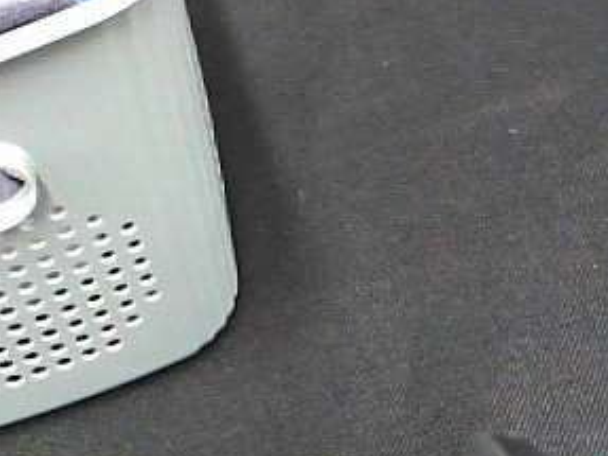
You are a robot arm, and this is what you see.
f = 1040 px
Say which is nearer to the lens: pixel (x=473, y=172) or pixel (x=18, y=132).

pixel (x=18, y=132)

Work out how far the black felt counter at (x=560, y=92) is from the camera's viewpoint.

52.8 centimeters

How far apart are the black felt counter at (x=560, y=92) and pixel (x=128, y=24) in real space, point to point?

28.0 centimeters

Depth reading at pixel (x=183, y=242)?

39.3 centimeters

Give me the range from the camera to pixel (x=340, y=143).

52.2 centimeters

